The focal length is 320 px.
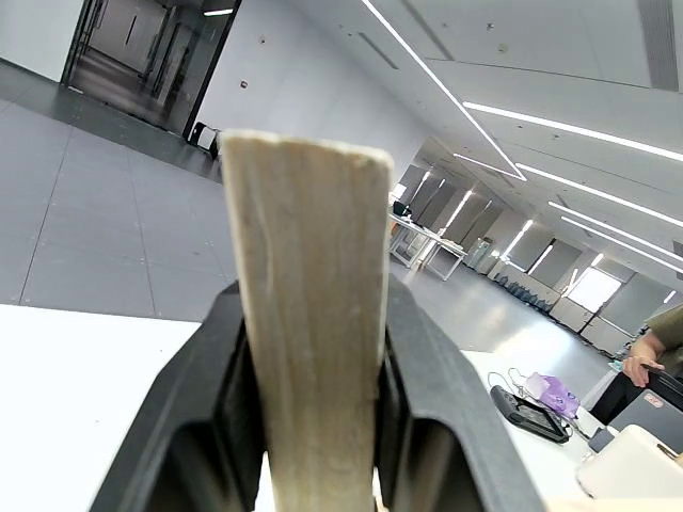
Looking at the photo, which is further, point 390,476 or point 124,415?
point 124,415

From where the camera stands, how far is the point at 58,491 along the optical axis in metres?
0.243

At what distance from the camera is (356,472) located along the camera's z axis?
71mm

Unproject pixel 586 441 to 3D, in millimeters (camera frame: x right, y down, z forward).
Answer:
(706, 492, 914)

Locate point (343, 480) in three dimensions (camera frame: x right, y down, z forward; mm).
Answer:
(1, 47, 72)

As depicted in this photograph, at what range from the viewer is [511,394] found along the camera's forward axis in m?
0.846

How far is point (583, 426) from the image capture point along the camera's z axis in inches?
39.12

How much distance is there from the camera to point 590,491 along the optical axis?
26.24 inches

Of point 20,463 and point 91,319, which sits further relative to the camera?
point 91,319

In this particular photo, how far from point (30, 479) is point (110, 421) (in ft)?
0.241

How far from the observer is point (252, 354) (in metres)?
0.063

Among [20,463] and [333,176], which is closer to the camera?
[333,176]

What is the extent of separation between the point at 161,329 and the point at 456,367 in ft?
1.554

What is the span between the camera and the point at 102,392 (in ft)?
1.083

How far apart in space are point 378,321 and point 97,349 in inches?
16.68

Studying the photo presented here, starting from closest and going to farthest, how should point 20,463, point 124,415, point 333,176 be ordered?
1. point 333,176
2. point 20,463
3. point 124,415

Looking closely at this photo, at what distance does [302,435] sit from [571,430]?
46.26 inches

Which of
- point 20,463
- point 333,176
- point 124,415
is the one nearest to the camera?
point 333,176

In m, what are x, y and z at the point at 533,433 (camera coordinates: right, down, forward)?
(0.464, 0.394, 0.769)

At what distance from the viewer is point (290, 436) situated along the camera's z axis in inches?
2.67

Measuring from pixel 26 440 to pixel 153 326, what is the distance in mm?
190

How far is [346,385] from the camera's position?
0.064 meters
